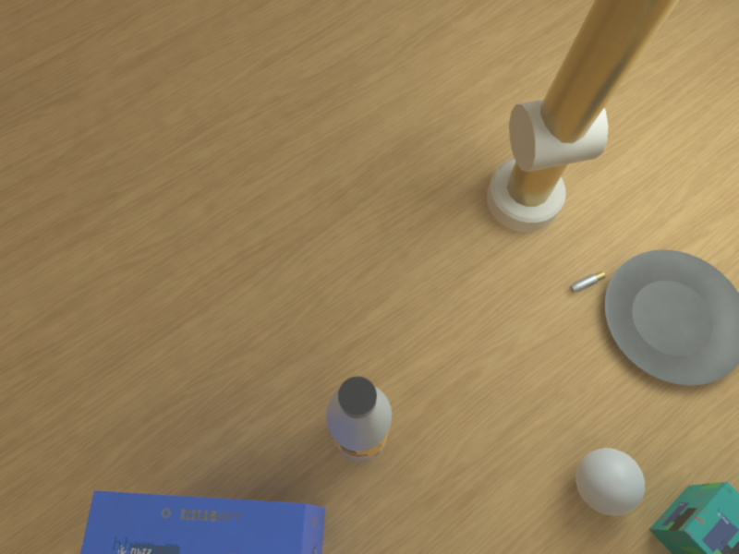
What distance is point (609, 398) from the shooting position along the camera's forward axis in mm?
689

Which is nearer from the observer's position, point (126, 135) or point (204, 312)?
point (204, 312)

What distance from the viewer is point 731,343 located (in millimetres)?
702

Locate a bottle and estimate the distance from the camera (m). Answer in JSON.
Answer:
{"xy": [358, 419], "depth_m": 0.476}

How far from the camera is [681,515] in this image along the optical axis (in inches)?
23.63

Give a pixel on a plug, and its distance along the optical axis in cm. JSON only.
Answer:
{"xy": [587, 282], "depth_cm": 72.9}

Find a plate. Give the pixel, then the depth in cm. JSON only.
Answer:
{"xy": [674, 317], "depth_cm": 72.2}

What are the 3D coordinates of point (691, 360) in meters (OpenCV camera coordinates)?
(0.377, 0.098, 0.699)

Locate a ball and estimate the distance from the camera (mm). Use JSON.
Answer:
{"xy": [610, 481], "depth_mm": 594}

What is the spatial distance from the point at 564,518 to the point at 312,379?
1.030ft

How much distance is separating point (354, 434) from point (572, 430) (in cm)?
29.4

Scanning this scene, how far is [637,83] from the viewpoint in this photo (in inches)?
33.76

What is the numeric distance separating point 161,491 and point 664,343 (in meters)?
0.60

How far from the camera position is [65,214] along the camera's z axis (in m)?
0.78

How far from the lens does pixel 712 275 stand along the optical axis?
73.2 cm

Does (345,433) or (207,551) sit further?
(345,433)

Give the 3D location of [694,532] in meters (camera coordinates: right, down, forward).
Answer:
(0.307, 0.242, 0.565)

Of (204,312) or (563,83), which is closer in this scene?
(563,83)

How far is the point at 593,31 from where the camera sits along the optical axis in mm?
479

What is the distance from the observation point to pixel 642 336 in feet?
2.34

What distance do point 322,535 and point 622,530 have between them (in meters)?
0.32
